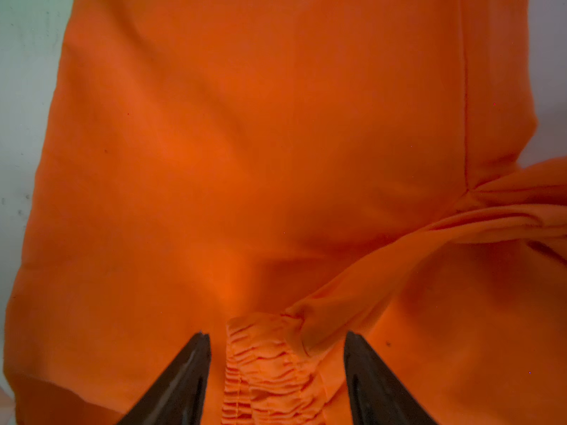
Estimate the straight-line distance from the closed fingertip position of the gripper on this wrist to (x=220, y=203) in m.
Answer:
0.093

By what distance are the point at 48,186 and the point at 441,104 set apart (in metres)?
0.280

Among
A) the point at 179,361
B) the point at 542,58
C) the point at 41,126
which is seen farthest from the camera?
the point at 41,126

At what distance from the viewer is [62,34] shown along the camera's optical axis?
0.622 feet

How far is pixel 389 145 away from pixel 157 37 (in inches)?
6.66

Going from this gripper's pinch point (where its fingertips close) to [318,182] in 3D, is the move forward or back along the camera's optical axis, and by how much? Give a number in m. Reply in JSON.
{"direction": "forward", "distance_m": 0.058}

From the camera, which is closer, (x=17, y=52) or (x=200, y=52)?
(x=200, y=52)

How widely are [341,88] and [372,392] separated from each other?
149mm

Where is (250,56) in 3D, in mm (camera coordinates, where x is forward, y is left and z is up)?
(157, 22, 97)

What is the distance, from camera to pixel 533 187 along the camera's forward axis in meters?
0.144

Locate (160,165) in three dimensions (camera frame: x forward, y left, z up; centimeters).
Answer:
(16.3, 8.7, 3.1)

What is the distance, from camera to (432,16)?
0.151 meters

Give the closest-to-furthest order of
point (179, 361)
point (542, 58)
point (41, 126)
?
point (179, 361), point (542, 58), point (41, 126)

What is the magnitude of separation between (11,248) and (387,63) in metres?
0.317

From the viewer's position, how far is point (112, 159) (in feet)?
0.550

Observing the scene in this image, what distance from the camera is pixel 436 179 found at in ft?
0.500

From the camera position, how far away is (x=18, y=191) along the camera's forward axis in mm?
189

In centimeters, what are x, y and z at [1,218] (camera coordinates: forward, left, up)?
(19.1, 24.2, -0.5)

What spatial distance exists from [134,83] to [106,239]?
4.18 inches

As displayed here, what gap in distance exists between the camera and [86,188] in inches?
6.66

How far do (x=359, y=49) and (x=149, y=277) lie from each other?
0.658 feet

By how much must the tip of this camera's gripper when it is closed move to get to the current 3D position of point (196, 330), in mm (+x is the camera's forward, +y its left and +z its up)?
(65, 56, -25)

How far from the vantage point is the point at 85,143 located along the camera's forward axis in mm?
170

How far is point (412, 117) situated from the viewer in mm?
150

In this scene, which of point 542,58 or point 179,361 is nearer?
point 179,361

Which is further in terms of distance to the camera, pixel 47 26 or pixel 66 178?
pixel 47 26

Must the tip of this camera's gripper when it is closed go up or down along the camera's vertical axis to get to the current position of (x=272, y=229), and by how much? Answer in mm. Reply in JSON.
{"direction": "up", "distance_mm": 40}
